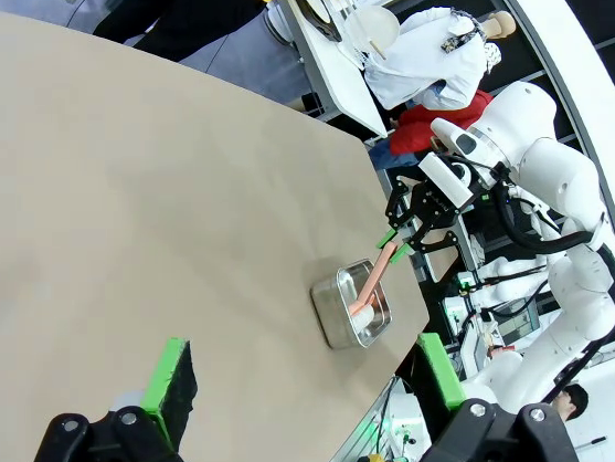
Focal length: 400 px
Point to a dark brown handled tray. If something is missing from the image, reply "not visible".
not visible

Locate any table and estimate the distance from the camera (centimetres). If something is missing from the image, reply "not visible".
(112, 185), 35.5 cm

